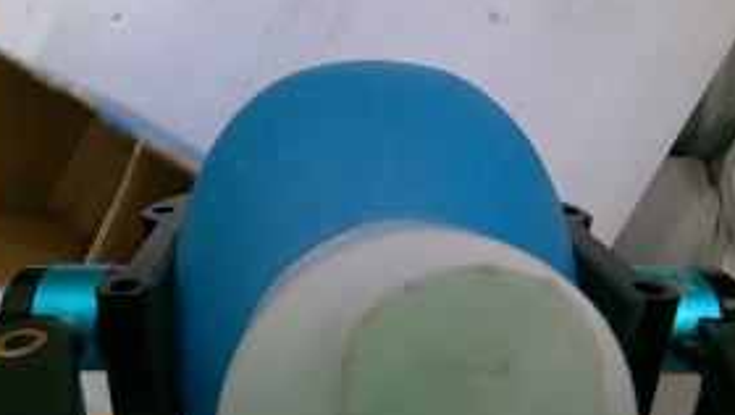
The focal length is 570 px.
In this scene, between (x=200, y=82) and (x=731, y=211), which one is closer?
(x=200, y=82)

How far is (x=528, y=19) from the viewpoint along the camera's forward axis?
1.432 feet

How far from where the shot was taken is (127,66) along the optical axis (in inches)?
16.43

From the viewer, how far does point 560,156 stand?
442 mm

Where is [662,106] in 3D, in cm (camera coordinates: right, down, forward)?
(21.7, -7.4, 44.5)

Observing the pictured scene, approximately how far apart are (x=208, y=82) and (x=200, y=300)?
369 mm

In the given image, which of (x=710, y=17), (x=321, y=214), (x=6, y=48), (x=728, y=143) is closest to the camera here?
(x=321, y=214)

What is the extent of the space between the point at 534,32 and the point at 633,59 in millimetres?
76

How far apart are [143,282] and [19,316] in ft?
0.06

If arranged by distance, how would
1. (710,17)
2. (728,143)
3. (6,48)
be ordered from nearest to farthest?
(6,48)
(710,17)
(728,143)

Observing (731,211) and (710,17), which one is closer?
(710,17)

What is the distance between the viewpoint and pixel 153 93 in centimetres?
41.9

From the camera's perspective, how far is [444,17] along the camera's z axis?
43.2cm

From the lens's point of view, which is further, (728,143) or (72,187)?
(728,143)

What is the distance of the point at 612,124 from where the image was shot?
444mm

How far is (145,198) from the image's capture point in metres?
0.31

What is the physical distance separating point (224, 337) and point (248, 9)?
1.272 ft

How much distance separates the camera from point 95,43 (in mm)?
415

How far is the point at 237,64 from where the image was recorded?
0.42 m

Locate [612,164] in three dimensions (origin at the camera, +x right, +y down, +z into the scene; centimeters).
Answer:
(18.1, -3.2, 44.5)

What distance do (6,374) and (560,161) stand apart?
1.399ft

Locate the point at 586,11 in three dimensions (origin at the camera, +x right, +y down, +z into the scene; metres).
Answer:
(0.159, -0.143, 0.439)

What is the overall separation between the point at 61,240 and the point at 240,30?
0.656ft
